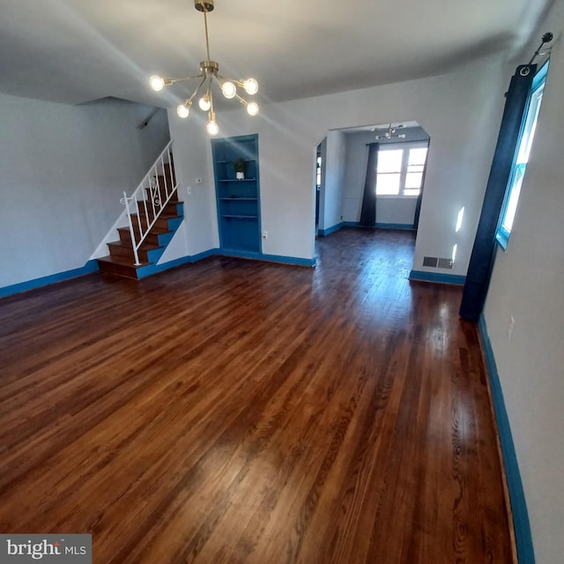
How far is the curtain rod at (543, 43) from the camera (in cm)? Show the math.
Edges: (548, 31), (531, 64)
Actual size ~ 25.9 cm
Size in the image = sqrt((548 - 531)**2 + (64 - 31)**2) = 37 px
Focal length ~ 280 px
Distance = focal length * actual size / size in the image = 280 * 25.9 / 37 = 196.0 cm
